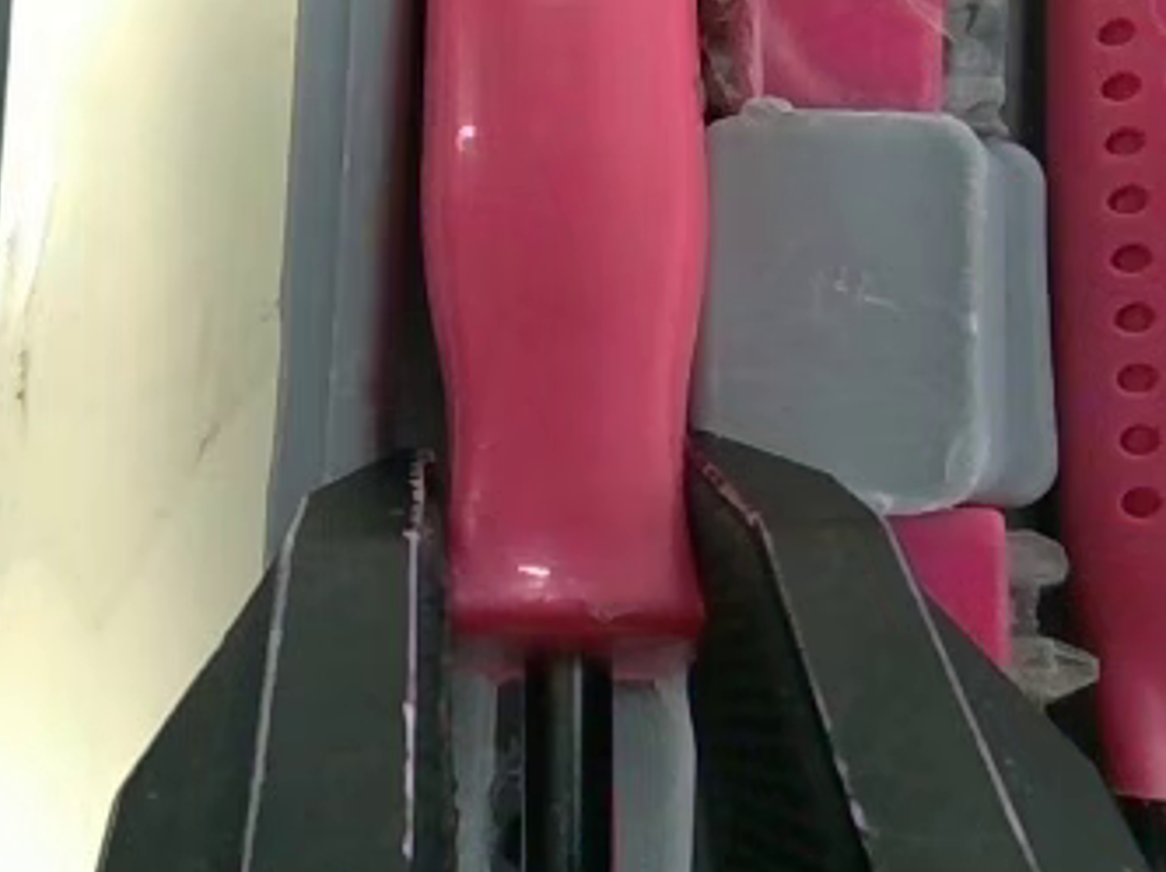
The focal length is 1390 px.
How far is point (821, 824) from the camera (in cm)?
6.2
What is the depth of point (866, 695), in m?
0.066
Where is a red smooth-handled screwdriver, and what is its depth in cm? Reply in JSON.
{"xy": [561, 36], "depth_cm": 9.8}
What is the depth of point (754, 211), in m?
0.104
